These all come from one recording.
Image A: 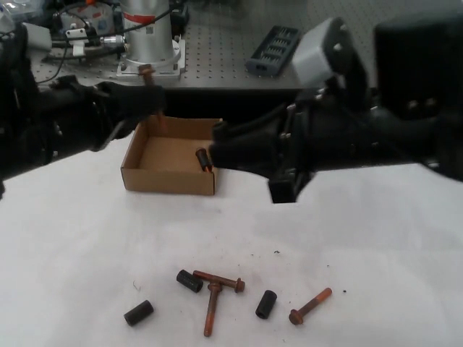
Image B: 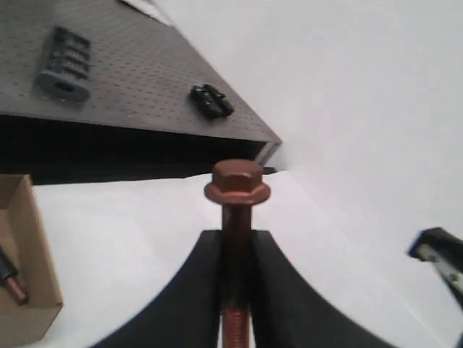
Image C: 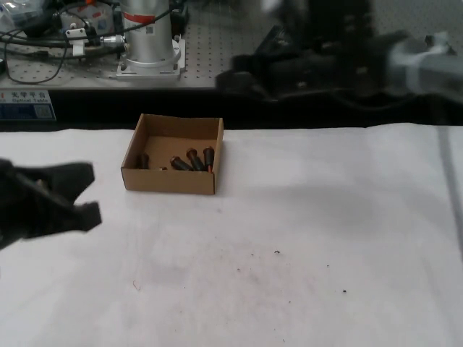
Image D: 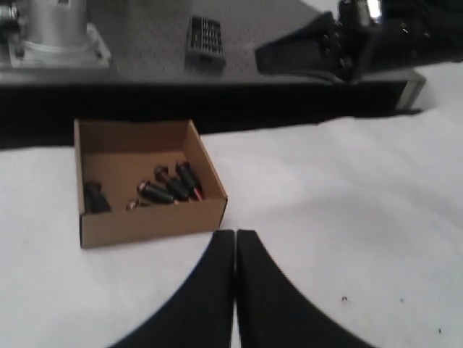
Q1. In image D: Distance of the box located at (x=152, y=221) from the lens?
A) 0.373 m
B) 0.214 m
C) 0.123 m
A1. A)

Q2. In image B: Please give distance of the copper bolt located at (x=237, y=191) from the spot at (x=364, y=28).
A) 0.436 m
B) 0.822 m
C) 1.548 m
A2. B)

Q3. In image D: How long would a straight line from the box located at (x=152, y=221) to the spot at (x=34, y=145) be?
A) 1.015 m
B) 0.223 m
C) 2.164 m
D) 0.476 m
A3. B)

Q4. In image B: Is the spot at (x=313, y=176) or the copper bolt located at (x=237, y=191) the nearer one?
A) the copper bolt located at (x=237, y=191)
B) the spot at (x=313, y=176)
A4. A)

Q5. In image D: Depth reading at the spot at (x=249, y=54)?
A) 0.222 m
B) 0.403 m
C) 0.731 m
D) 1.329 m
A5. C)

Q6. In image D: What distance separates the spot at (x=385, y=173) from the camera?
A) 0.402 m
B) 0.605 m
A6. B)

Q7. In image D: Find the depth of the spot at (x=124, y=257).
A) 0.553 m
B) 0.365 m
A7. B)

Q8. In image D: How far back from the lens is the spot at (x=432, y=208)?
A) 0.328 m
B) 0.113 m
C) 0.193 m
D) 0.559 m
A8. D)

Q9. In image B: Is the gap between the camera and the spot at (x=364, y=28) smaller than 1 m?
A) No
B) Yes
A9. B)

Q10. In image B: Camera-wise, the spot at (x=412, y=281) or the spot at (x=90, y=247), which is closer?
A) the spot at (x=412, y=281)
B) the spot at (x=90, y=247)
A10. B)

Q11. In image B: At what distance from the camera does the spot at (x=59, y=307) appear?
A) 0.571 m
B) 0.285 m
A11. B)

